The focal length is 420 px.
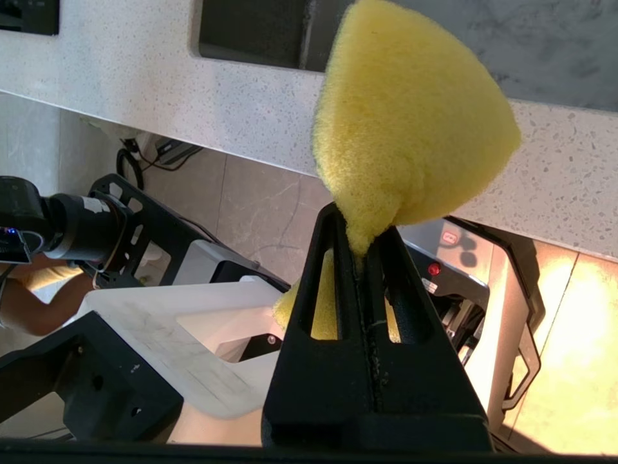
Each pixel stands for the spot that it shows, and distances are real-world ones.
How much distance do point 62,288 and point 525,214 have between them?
1967 mm

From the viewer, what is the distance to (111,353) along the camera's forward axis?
0.247 m

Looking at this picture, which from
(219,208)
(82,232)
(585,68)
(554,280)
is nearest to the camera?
(585,68)

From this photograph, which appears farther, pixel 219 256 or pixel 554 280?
pixel 554 280

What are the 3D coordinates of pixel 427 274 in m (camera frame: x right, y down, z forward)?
(0.287, 0.104, 1.003)

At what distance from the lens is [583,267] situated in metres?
1.056

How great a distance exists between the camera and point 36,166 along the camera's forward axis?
7.741 ft

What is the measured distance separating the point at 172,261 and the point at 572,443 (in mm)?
1151

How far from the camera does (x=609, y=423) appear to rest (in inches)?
40.77

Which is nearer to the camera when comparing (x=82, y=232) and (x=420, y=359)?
(x=420, y=359)

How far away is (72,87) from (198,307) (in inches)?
19.38

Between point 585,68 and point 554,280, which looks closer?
point 585,68

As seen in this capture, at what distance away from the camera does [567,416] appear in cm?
108.6

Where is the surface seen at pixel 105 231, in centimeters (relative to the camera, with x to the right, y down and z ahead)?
(-27.6, -0.1, 56.5)

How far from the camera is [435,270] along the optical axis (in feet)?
3.276

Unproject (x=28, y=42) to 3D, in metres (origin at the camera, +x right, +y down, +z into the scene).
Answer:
(-0.469, -0.315, 0.693)

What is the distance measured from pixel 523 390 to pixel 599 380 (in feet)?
0.873

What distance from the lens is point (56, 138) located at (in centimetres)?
221.6

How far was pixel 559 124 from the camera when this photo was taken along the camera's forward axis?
309 mm

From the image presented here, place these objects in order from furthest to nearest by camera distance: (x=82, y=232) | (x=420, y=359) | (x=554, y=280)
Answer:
1. (x=554, y=280)
2. (x=82, y=232)
3. (x=420, y=359)

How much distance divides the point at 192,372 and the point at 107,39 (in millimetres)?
527

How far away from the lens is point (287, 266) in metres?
1.520

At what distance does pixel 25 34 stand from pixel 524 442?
148.5 cm
